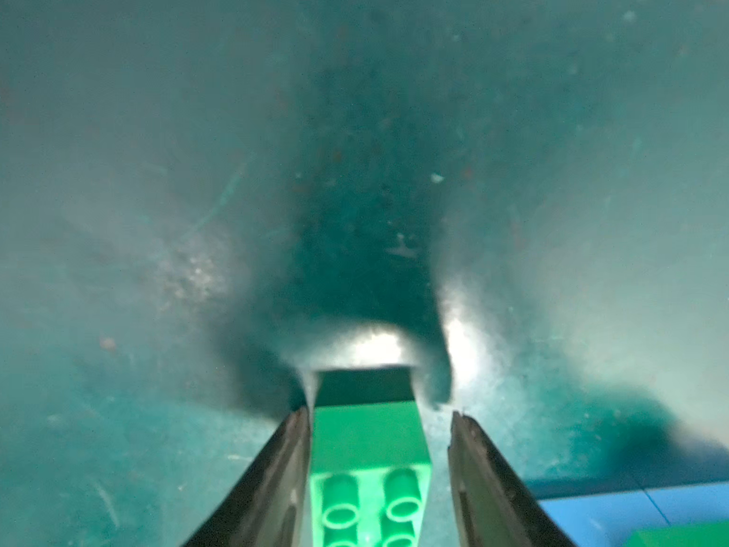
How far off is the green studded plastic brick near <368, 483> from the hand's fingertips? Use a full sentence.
Right now, the green studded plastic brick near <368, 483> is 0.018 m from the gripper tips.
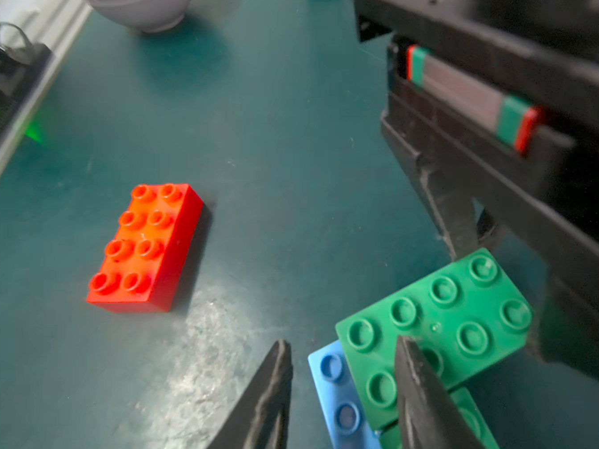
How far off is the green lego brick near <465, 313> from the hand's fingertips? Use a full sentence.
Right now, the green lego brick near <465, 313> is 0.052 m from the gripper tips.
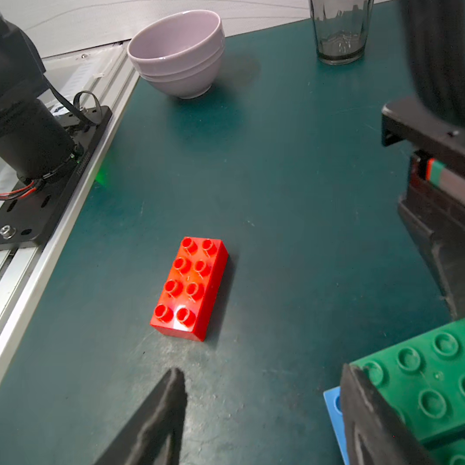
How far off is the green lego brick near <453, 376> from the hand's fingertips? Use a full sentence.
Right now, the green lego brick near <453, 376> is 0.087 m from the gripper tips.
